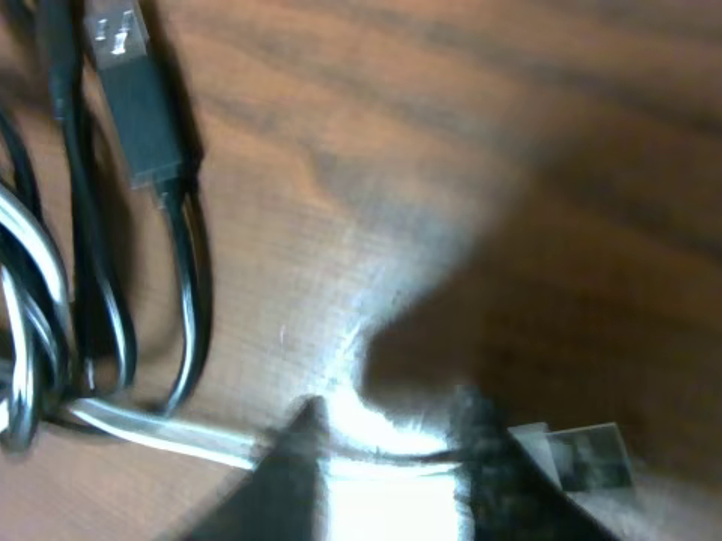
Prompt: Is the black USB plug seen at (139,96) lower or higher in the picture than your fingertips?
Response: In the picture, the black USB plug seen at (139,96) appears higher than the fingertips.

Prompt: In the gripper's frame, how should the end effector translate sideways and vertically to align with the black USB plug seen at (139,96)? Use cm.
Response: Move the gripper 5.5 centimetres to the left and 6.1 centimetres up.

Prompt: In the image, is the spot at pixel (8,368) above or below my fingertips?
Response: In the image, the spot at pixel (8,368) is above the fingertips.

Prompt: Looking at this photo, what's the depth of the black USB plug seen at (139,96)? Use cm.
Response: Somewhere near 11.0 centimetres.

